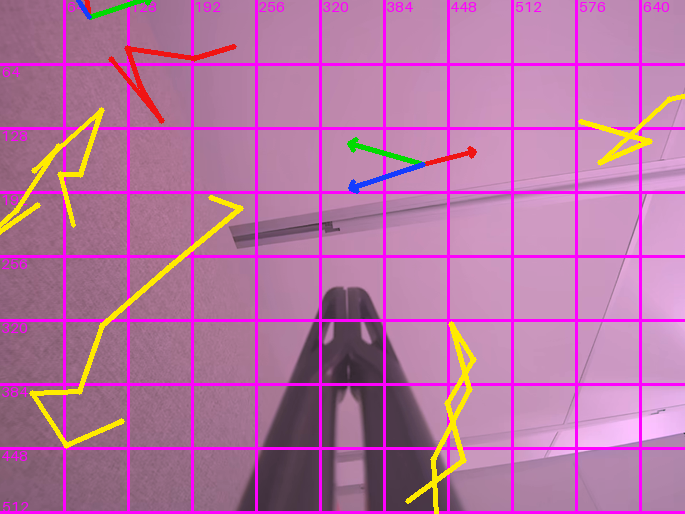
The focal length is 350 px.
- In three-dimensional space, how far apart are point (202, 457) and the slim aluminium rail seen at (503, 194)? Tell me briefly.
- Looks like 69.7 centimetres.
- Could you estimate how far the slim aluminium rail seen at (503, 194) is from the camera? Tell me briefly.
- I'd say 72.1 centimetres.
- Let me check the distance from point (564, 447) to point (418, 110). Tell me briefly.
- Around 134.8 centimetres.
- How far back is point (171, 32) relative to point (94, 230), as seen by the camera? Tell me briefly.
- That's about 38.6 centimetres.
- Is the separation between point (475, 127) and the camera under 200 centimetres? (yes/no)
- Yes
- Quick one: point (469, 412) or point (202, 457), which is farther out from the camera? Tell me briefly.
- My answer is point (469, 412).
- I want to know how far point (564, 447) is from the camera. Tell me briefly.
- Maybe 123.5 centimetres.
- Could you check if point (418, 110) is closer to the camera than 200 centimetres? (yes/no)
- Yes
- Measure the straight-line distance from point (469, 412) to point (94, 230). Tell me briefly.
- Best guess: 119.4 centimetres.
